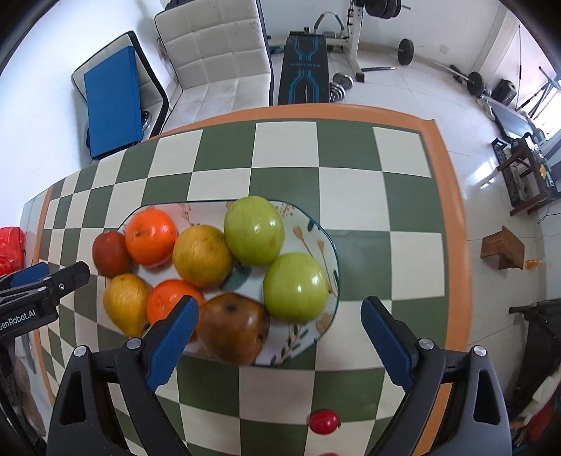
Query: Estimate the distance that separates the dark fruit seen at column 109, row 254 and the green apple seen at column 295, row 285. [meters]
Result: 0.190
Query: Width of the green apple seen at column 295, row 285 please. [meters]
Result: 0.050
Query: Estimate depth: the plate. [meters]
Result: 0.184
